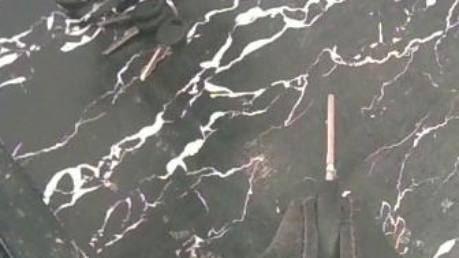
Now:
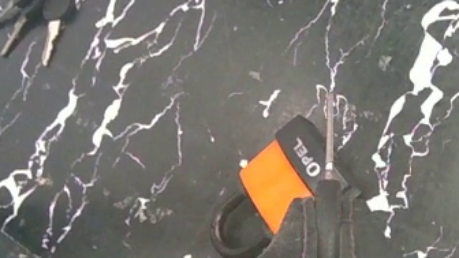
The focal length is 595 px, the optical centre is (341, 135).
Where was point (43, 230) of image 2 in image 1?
[94, 228]
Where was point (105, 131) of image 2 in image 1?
[181, 163]
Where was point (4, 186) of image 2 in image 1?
[69, 174]
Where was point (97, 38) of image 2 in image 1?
[198, 77]
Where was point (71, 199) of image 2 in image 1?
[130, 212]
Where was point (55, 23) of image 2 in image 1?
[164, 48]
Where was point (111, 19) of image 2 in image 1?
[216, 65]
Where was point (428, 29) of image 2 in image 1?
out of view
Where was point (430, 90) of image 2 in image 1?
out of view
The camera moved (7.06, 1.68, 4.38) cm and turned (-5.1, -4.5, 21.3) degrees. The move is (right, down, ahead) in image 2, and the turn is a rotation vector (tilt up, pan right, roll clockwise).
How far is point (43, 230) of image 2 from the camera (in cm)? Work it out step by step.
Same point in image 1: (94, 228)
Lens distortion: small
Corrected for the turn = (94, 228) rotated by (5.1, 4.5, -21.3) degrees = (188, 245)
Disparity in x = 188 - 43 = 145 px
Pixels from centre = 188 - 341 = -153 px
Depth = (focal length × move right - pixels from centre × move ahead) / disparity = (595 × 7.06 - (-153) × 4.38) / 145 = (4200.7 - (-670.14)) / 145 = 4870.84 / 145 = 33.6 cm
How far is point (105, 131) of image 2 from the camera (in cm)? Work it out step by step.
Same point in image 1: (181, 163)
Lens distortion: small
Corrected for the turn = (181, 163) rotated by (5.1, 4.5, -21.3) degrees = (241, 158)
Disparity in x = 241 - 105 = 136 px
Pixels from centre = 241 - 341 = -100 px
Depth = (focal length × move right - pixels from centre × move ahead) / disparity = (595 × 7.06 - (-100) × 4.38) / 136 = (4200.7 - (-438)) / 136 = 4638.7 / 136 = 34.1 cm
